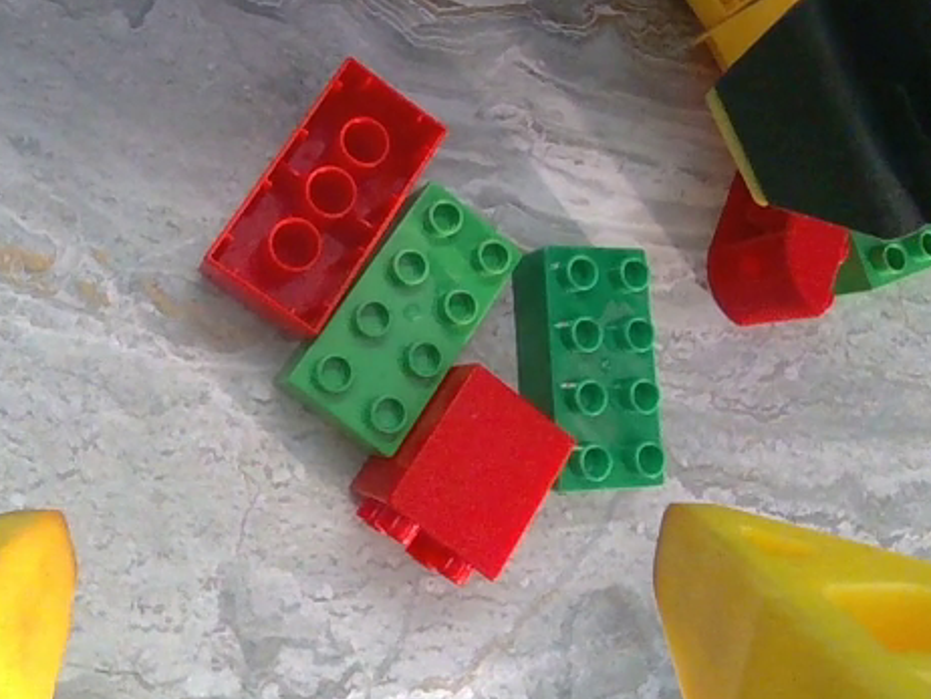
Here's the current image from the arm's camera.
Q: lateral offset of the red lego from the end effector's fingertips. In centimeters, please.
right: 2.6
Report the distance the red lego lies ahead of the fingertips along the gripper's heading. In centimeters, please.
7.2
